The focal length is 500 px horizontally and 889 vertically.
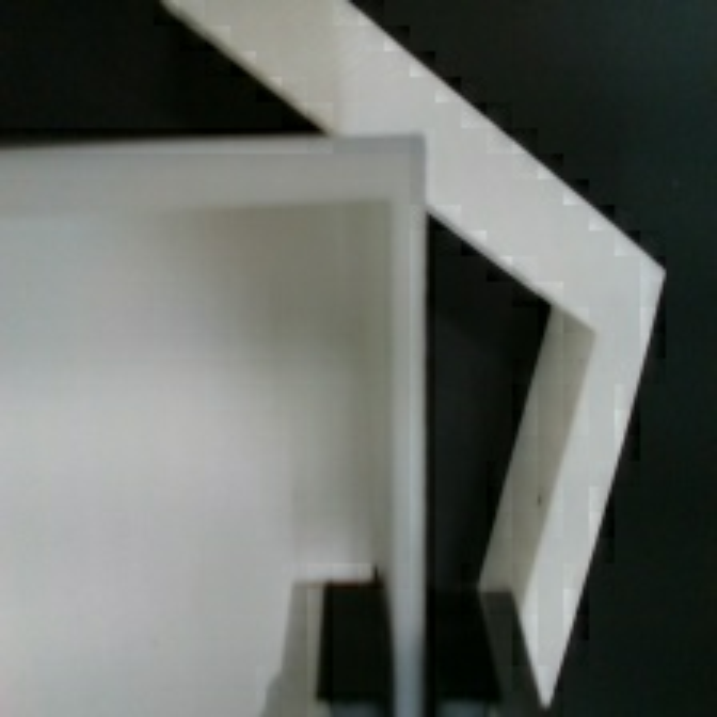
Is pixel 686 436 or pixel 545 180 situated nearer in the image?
pixel 545 180

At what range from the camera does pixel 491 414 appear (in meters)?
0.200

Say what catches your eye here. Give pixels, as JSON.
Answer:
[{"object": "thin housing wall", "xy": [411, 356]}]

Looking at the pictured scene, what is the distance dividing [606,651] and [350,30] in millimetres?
183

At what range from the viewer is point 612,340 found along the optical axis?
0.172m

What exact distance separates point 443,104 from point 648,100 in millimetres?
95

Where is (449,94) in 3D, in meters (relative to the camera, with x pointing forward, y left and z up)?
(0.153, -0.026, 0.044)

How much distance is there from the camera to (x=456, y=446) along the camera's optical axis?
200 mm

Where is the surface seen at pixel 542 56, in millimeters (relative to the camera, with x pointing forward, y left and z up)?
(185, -65, 61)

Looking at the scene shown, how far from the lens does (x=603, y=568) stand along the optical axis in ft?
0.709

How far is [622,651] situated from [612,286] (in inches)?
4.17

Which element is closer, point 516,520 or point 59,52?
point 59,52

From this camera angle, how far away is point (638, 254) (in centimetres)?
17.0

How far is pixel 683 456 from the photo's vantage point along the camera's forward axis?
21.6 cm

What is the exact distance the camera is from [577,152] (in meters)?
0.192

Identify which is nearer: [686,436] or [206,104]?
[206,104]

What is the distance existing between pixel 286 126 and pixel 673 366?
0.165m

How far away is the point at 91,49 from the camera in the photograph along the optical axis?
0.163 meters
